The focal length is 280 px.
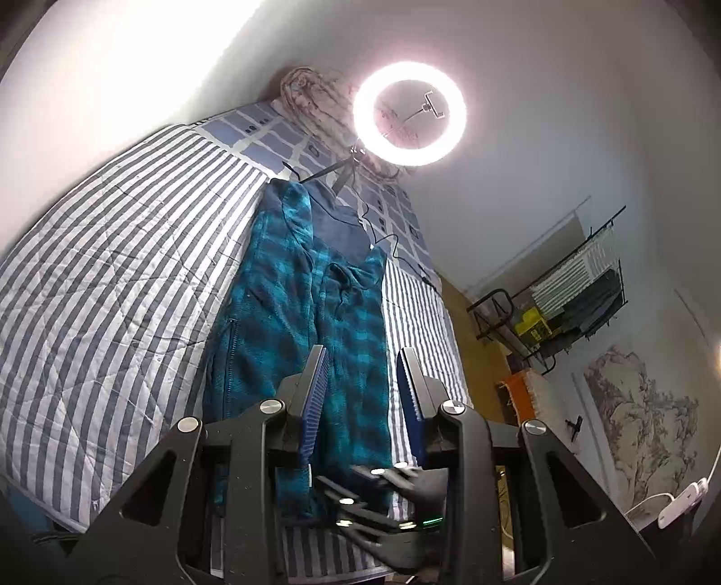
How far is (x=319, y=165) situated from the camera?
0.938 metres

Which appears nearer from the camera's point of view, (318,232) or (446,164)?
(318,232)

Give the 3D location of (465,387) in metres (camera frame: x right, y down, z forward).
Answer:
(0.299, 0.289, 0.712)

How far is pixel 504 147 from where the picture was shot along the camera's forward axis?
160.9cm

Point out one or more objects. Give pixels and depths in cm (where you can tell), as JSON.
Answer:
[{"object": "wire rack", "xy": [572, 288]}, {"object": "ring light", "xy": [409, 114]}, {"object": "teal plaid fleece jacket", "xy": [280, 288], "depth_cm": 38.1}, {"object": "striped quilt", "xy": [113, 288]}]

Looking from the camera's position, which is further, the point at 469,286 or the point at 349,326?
the point at 469,286

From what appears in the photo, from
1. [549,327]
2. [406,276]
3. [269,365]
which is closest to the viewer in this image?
[269,365]

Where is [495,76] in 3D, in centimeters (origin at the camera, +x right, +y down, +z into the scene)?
(89.0, -138.6, 126.2)

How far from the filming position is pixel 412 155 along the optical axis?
24.80 inches

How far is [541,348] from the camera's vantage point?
2.411 m

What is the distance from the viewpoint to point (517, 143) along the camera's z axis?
1.576 meters

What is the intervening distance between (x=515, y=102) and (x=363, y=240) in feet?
5.593

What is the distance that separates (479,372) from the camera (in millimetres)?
1769

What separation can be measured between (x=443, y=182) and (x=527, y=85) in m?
1.025

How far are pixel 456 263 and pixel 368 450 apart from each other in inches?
85.98

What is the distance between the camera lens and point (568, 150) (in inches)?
60.63

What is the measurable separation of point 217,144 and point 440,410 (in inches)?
29.10

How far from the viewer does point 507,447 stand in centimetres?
6.3
